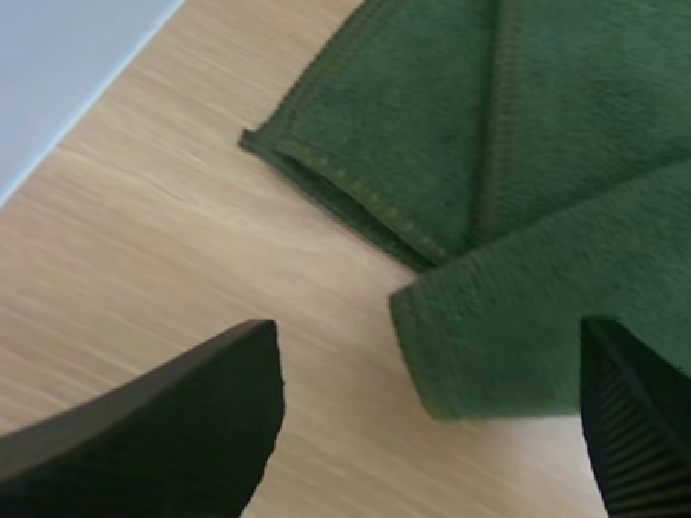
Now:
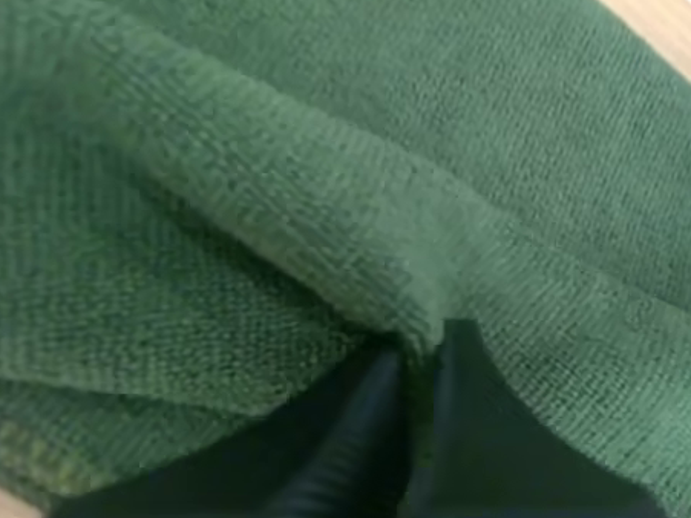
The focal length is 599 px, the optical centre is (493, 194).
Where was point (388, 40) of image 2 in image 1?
[683, 17]
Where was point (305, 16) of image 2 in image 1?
[623, 11]
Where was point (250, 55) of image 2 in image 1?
[595, 44]
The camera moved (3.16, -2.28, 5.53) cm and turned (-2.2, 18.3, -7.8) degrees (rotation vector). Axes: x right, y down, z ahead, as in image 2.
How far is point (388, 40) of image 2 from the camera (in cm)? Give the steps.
Same point in image 1: (683, 17)
Lens distortion: small
Without the rotation = (683, 17) rotated by (2.2, -18.3, 7.8) degrees = (510, 15)
Parallax in x = 510 − 388 = 122 px
Pixels from centre = 510 − 493 = 17 px
Depth = (focal length × move right − pixels from centre × move ahead) ÷ parallax = (599 × 3.16 − 17 × 5.53) ÷ 122 = (1892.84 − 94.01) ÷ 122 = 1798.83 ÷ 122 = 14.7 cm
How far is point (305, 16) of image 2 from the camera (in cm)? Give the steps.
Same point in image 1: (623, 11)
Lens distortion: small
Without the rotation = (623, 11) rotated by (2.2, -18.3, 7.8) degrees = (455, -4)
Parallax in x = 455 − 305 = 150 px
Pixels from centre = 455 − 493 = -38 px
Depth = (focal length × move right − pixels from centre × move ahead) ÷ parallax = (599 × 3.16 − (-38) × 5.53) ÷ 150 = (1892.84 − (-210.14)) ÷ 150 = 2102.98 ÷ 150 = 14.0 cm
